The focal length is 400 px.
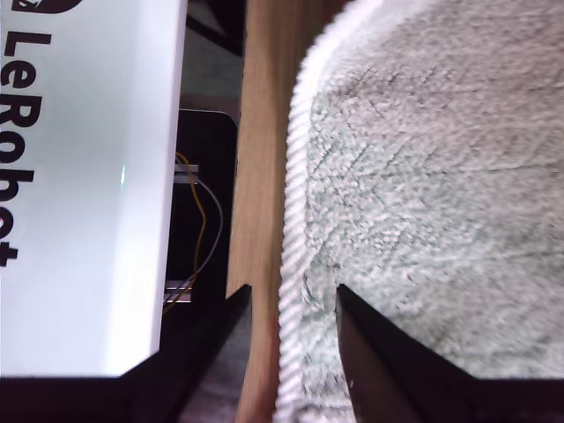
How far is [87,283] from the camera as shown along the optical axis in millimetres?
178

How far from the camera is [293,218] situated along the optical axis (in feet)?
0.610

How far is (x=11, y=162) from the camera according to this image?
18.5 centimetres

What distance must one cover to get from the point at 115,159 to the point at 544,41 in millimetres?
224

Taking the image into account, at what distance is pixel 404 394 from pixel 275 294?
110 millimetres

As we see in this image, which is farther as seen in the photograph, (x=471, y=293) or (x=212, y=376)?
(x=471, y=293)

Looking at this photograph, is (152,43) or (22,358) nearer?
(22,358)

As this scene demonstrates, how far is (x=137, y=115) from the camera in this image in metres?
0.194

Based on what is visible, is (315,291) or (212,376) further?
(315,291)

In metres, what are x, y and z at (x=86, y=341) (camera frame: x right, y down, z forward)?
(-0.087, 0.056, 0.174)

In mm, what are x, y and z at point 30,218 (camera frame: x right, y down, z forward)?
(-116, 2, 181)

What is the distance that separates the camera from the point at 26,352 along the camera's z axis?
17.2cm

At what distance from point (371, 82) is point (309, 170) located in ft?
0.179

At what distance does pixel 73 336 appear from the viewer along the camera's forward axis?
174 millimetres

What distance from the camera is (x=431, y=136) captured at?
193 mm

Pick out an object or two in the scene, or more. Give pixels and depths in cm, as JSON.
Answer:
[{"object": "towel", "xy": [441, 176], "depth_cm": 19.1}, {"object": "white LeRobot-printed box", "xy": [89, 176], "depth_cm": 18.6}]

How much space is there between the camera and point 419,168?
191mm

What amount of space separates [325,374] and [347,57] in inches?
5.93
